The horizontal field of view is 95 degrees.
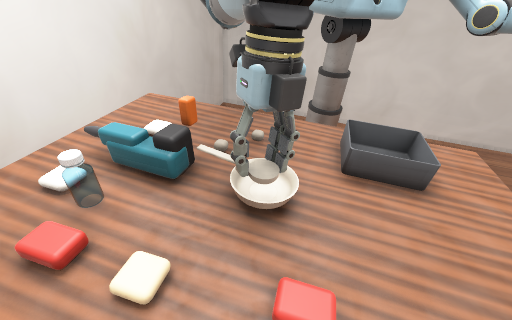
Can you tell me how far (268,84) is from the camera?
249 mm

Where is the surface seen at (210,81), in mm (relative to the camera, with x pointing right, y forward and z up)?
(-451, 2323, 778)

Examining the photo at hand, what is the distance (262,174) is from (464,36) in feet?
8.149

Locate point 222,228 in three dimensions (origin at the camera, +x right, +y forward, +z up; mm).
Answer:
(-48, 333, -97)

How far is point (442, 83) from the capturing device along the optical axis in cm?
208.8

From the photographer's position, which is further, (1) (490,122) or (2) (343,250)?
(1) (490,122)

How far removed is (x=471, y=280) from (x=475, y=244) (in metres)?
0.072

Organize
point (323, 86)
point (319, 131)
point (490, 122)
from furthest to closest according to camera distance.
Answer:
1. point (490, 122)
2. point (323, 86)
3. point (319, 131)

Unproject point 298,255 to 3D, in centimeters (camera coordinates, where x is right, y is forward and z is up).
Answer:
(5.6, 30.6, -12.5)

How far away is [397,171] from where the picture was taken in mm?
418

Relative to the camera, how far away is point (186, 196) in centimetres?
37.8

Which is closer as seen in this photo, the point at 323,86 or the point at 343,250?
the point at 343,250

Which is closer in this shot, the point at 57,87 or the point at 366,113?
the point at 57,87

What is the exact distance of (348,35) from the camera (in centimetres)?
79.8

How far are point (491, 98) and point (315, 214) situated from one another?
2666 mm

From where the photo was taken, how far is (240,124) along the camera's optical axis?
0.944 ft

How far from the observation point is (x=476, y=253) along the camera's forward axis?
328mm

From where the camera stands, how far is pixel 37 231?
0.917 feet

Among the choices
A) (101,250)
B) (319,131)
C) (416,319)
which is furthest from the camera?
(319,131)

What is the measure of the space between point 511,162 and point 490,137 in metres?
0.272

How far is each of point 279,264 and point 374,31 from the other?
7.663 feet

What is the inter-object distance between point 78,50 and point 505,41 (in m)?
2.863

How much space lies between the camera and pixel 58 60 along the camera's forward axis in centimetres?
93.9
